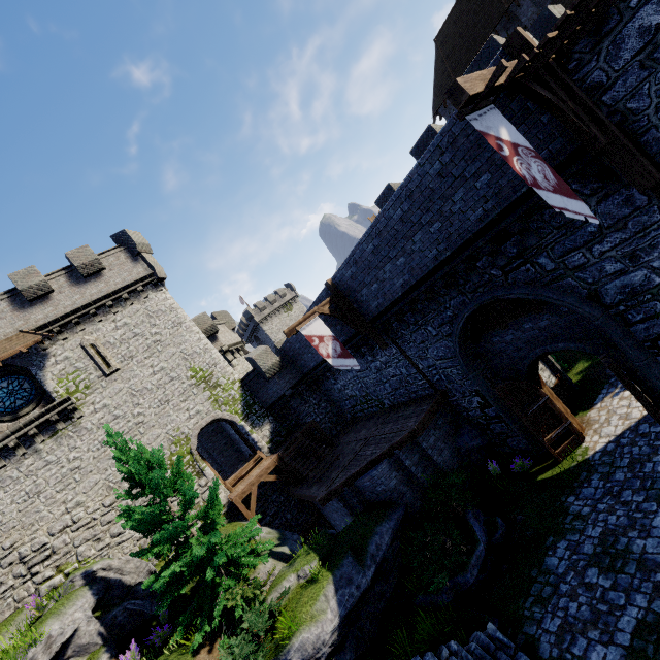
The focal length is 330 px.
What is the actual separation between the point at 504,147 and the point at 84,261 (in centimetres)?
2354

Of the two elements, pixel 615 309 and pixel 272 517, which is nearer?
pixel 615 309

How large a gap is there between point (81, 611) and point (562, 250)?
19.2 metres

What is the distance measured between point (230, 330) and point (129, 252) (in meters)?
10.2

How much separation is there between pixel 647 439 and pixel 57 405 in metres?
25.5

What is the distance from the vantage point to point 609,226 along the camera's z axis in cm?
762

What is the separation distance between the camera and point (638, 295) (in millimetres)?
7965

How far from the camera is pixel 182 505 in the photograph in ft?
37.5

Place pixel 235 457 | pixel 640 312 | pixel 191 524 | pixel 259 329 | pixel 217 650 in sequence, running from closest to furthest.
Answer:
pixel 640 312 < pixel 217 650 < pixel 191 524 < pixel 235 457 < pixel 259 329

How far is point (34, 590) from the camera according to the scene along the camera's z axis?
1466 cm

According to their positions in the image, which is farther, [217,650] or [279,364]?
[279,364]

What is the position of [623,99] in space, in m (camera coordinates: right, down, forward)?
(5.69, -4.47, 6.39)

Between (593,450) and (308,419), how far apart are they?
50.0ft

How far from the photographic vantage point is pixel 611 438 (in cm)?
1133

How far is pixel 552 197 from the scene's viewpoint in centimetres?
539

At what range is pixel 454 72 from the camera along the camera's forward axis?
31375 millimetres

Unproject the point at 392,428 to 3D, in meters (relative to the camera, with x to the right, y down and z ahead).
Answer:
(2.86, 4.51, 15.11)

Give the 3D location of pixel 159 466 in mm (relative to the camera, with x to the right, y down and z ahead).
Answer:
(-6323, 5063, 12227)

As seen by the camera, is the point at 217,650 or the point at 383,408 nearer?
the point at 217,650

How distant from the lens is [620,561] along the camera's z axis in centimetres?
776

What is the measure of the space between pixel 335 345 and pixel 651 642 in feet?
35.0

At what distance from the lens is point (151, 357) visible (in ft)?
67.8

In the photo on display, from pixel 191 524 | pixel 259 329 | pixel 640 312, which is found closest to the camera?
pixel 640 312
